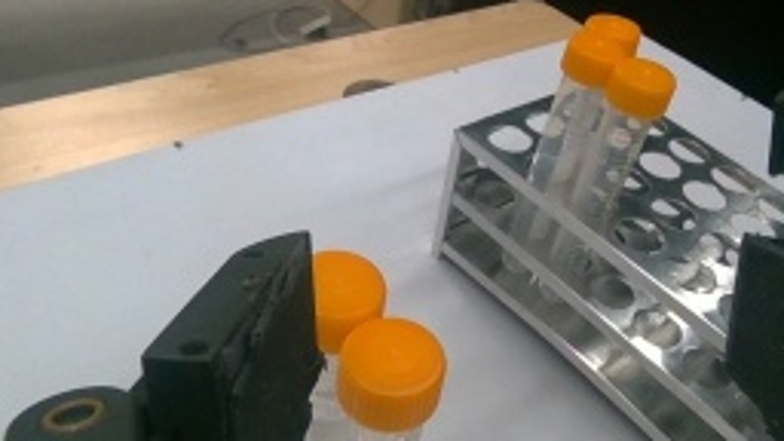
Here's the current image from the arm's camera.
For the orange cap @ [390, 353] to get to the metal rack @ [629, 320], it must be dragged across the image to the right.
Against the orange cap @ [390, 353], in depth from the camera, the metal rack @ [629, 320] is farther.
